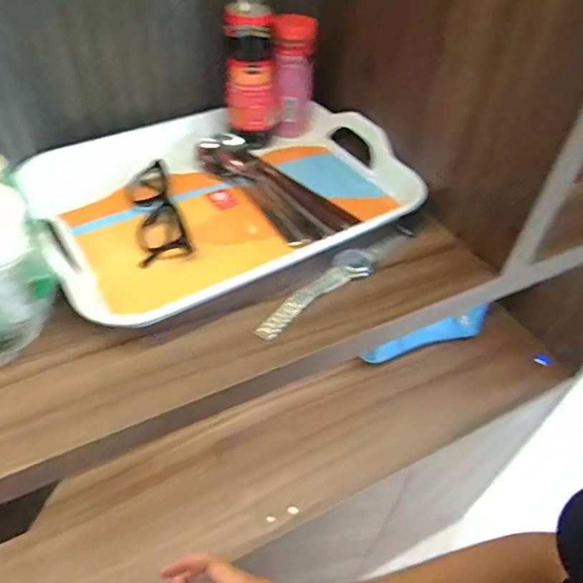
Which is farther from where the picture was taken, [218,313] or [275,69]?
[275,69]

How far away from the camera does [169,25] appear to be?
529 mm

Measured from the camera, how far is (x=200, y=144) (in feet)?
1.827

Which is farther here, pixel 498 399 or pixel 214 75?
pixel 498 399

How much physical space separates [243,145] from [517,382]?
2.246 feet

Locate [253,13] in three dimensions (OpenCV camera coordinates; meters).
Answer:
(-0.039, -0.290, 0.518)

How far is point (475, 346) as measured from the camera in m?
0.910

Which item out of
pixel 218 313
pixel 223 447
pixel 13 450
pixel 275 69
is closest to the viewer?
pixel 13 450

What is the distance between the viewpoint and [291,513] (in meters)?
0.735

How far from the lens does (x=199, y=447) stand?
773mm

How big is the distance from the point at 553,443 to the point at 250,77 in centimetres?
177.3

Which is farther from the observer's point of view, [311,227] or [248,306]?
[311,227]

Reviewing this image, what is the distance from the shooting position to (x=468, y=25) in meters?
0.494

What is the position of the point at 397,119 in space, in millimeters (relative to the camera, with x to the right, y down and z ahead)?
(149, -240, 693)

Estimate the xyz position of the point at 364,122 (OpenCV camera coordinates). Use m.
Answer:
(0.086, -0.197, 0.580)

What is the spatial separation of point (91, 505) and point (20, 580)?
11.5cm

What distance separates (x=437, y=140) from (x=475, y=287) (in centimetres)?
29.6

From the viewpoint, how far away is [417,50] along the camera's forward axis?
574 millimetres

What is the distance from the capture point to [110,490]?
0.708m

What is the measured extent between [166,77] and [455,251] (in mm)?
373

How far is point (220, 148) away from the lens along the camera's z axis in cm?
55.0

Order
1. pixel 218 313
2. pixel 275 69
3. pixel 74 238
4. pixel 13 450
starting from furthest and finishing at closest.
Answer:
1. pixel 275 69
2. pixel 74 238
3. pixel 218 313
4. pixel 13 450

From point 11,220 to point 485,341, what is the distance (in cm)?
80.7
